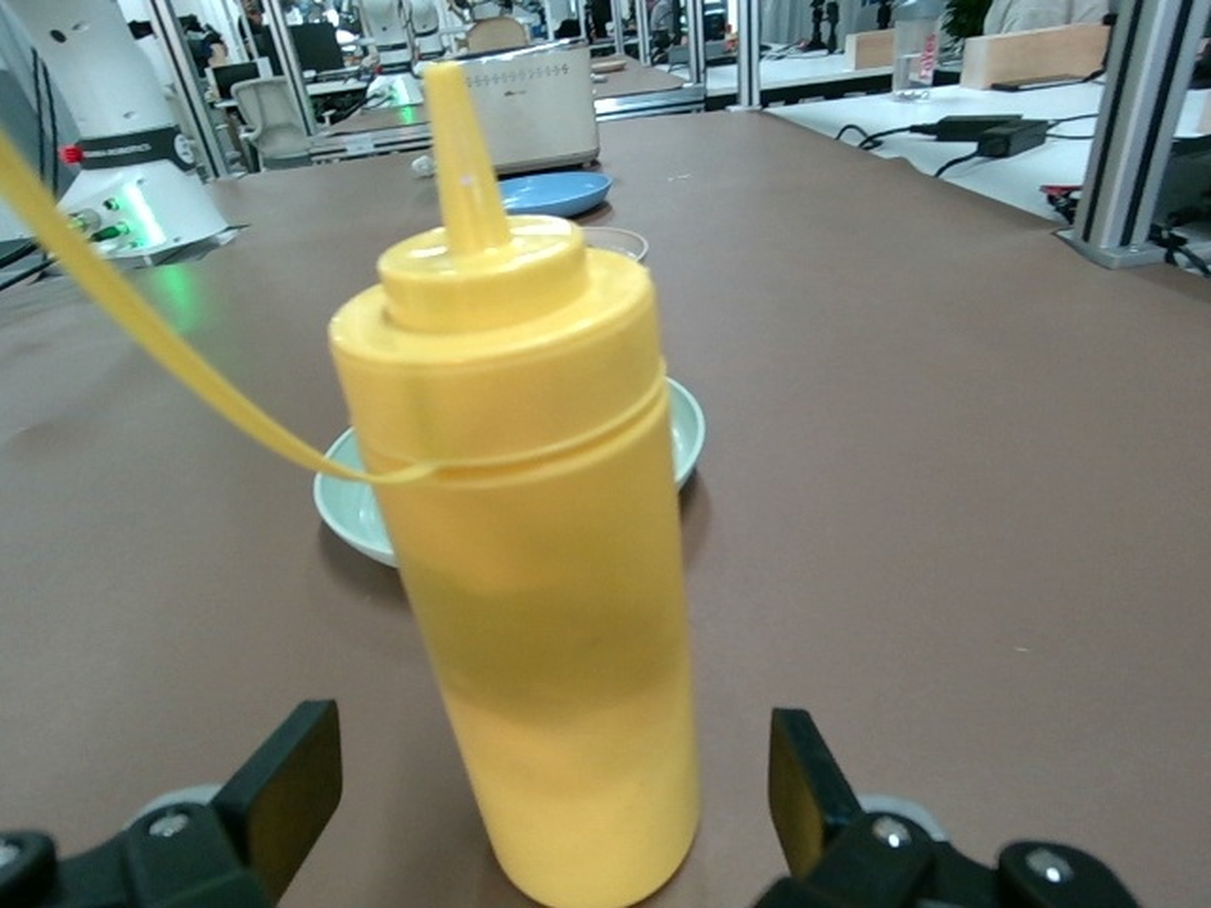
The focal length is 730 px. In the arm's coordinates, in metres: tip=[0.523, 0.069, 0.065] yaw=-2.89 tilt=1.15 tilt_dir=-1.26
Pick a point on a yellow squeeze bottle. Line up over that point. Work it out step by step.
Yellow squeeze bottle: pixel (538, 570)
Going straight down, the gripper lands at: (562, 724)
Error right in the image ≈ 0.006 m (measured parallel to the ground, though from here the point appears left of the landing spot)
Error up in the image ≈ -0.017 m (measured parallel to the ground, though from here the point appears above the landing spot)
Image right, in the arm's axes = (cos(yaw), sin(yaw)) = (cos(-2.89), sin(-2.89)) = (-0.969, -0.249)
Image up, in the arm's axes = (-sin(yaw), cos(yaw)) = (0.249, -0.969)
Move = error right × image right + error up × image up = 0.006 × (-0.969, -0.249) + (-0.017) × (0.249, -0.969) = (-0.010, 0.015) m
Goal = tip + move = (0.523, 0.069) + (-0.010, 0.015) = (0.513, 0.084) m
Length of the move = √((-0.010)² + 0.015²) = 0.018 m
Lined up before the move (within 0.02 m)? 0.018 < 0.02, so yes
